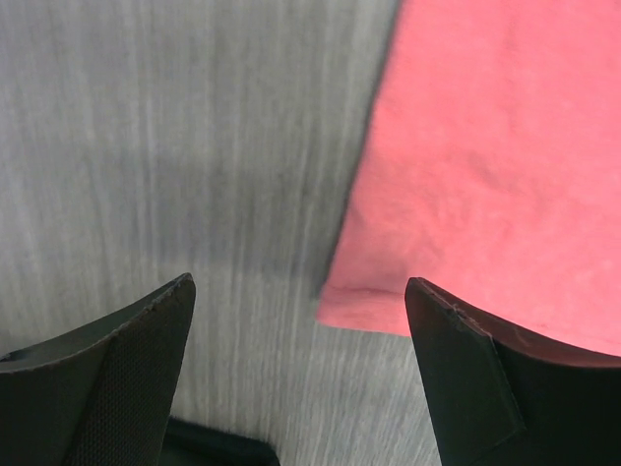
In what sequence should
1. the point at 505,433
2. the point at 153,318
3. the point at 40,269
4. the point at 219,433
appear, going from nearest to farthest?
the point at 505,433 → the point at 153,318 → the point at 40,269 → the point at 219,433

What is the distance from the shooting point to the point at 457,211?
14.9cm

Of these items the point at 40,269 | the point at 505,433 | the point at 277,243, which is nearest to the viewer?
the point at 505,433

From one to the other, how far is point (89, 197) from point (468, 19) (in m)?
0.165

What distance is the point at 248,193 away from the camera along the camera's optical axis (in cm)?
15.9

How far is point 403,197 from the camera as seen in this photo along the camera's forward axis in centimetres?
15.0

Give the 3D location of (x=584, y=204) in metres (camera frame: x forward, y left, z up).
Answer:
(0.142, -0.102, 0.010)

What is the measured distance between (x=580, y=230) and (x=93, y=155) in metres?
0.197

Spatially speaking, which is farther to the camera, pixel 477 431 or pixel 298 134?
pixel 298 134

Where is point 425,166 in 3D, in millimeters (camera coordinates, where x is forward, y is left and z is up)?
(144, -43, 25)

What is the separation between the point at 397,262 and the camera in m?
0.162

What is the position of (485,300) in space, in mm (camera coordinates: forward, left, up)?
(163, -74, -29)

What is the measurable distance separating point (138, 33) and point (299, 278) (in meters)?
0.114

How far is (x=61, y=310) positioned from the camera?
200mm

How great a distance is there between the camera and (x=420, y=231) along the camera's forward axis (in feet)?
0.507

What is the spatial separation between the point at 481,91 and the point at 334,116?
5.1 cm

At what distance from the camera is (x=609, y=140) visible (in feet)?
0.432

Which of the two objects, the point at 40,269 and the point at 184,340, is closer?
the point at 184,340

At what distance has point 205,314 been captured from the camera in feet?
0.614

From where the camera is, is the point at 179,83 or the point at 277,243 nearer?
the point at 179,83

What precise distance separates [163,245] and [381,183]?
0.100 meters

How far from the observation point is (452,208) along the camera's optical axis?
149 mm

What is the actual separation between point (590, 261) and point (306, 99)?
12.7 cm
